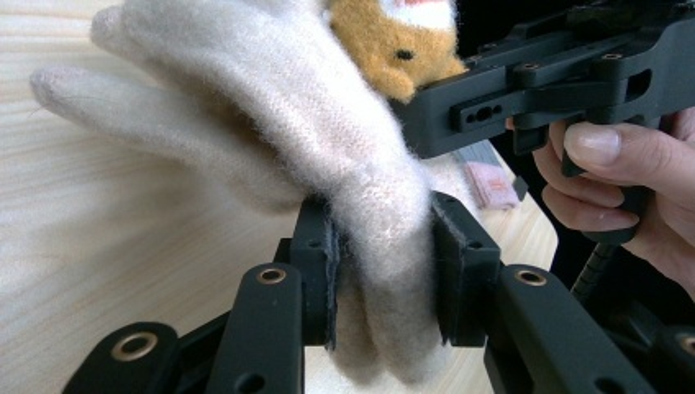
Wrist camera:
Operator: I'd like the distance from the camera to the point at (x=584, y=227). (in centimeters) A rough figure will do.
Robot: around 17 centimetres
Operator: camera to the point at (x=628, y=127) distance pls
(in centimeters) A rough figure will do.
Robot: around 12 centimetres
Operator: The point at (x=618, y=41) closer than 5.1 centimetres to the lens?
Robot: no
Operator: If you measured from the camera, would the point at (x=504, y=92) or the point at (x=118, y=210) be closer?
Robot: the point at (x=504, y=92)
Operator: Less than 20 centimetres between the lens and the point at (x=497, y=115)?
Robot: yes
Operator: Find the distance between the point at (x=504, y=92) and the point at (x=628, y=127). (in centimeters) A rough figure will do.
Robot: around 5 centimetres
